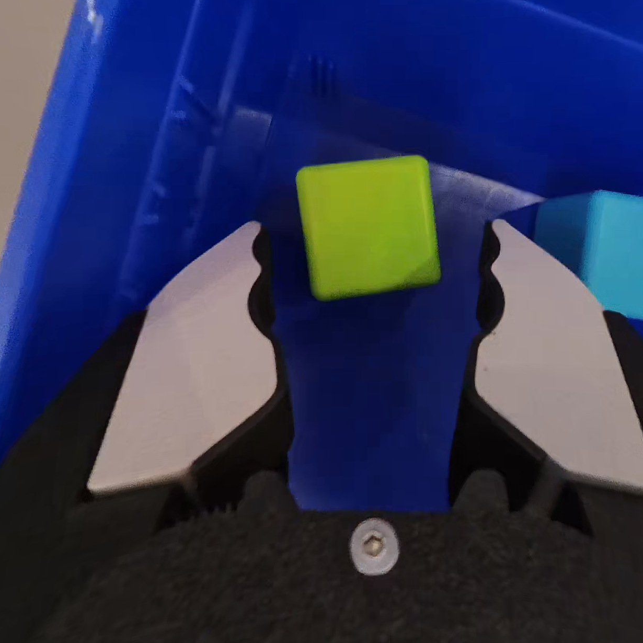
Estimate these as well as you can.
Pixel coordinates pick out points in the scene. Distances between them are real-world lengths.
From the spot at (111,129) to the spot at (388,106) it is 11.6 cm.
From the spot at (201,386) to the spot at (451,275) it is 12.3 cm.
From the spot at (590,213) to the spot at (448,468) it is 12.0 cm.
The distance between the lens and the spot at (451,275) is 17.1 cm.
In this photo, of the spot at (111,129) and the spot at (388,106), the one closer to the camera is the spot at (111,129).
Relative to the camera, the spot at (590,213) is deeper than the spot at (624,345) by 5.0 cm.
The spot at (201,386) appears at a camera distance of 7.9 cm.
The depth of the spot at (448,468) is 18.7 cm.
